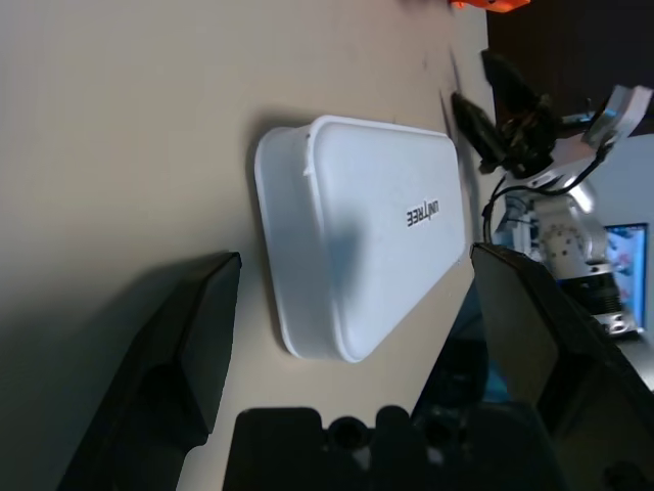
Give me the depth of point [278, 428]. Point [278, 428] sits about 2.5 in away.
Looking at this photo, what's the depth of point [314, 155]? Close to 5.1 in.
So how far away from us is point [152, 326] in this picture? About 3.3 in from the camera.
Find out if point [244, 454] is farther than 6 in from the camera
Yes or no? no
